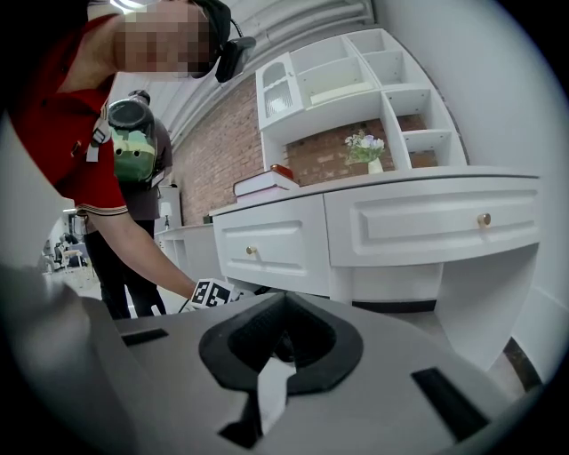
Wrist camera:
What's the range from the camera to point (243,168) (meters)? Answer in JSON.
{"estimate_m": 1.260}

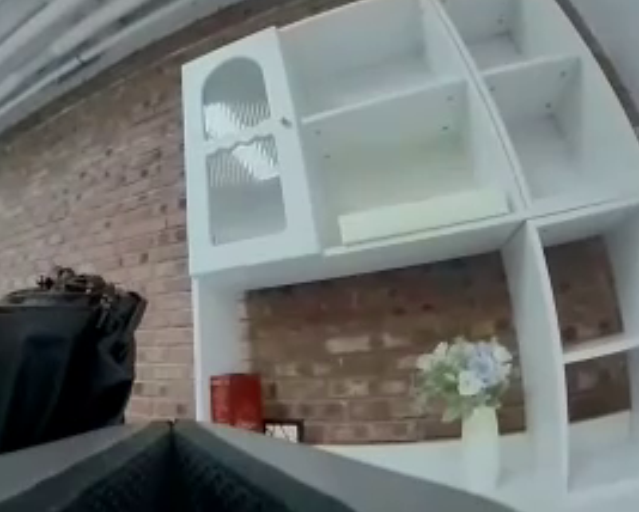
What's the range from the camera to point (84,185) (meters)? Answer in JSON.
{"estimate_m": 1.359}

